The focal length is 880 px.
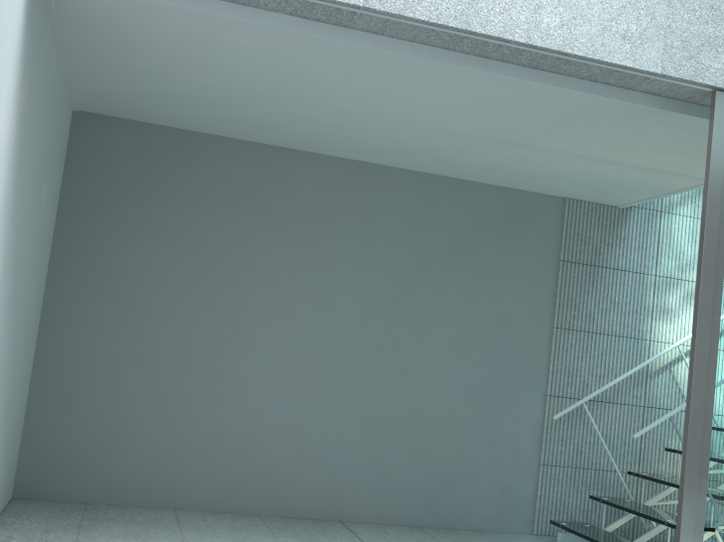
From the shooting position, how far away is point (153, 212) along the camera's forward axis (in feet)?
15.4

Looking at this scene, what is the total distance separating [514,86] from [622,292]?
2.33 metres

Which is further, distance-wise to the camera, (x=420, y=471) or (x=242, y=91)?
(x=420, y=471)

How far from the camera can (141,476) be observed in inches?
180

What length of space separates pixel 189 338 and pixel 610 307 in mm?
2510

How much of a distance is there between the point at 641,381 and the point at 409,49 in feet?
9.92

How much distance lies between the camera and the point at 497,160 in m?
4.60

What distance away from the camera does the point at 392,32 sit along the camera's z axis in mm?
3123

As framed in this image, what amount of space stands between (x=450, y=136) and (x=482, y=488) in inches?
81.9

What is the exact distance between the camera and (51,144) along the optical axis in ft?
12.8

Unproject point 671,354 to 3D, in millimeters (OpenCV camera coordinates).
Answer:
(1911, 517, 5398)

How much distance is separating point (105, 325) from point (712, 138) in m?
3.05

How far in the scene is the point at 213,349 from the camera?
472 cm

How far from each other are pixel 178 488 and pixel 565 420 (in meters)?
2.25

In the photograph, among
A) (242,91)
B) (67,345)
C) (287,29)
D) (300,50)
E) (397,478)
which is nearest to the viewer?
(287,29)

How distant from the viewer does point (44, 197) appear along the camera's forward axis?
3944mm

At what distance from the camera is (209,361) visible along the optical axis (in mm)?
4706

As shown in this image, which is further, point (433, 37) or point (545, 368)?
point (545, 368)

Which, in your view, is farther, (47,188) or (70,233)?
(70,233)

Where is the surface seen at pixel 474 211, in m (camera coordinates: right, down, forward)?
(0.66, -0.35, 5.15)

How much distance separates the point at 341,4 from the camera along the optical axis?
294 centimetres

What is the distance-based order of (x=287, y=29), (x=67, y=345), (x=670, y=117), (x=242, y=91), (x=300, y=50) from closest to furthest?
(x=287, y=29), (x=300, y=50), (x=670, y=117), (x=242, y=91), (x=67, y=345)

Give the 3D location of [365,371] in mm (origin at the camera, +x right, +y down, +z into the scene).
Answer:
(23, 563, 4917)
